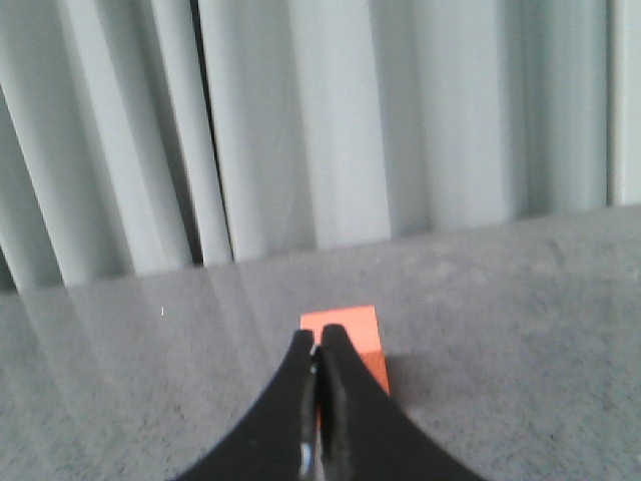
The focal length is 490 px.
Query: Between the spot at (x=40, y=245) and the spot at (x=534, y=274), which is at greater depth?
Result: The spot at (x=40, y=245).
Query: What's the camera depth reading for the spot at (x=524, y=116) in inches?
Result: 25.8 inches.
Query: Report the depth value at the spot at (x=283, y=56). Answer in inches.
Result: 25.1 inches.
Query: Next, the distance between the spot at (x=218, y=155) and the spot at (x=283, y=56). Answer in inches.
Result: 6.2 inches.
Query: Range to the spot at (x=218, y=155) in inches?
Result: 26.5 inches.
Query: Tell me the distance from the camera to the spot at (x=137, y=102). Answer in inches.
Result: 25.7 inches.
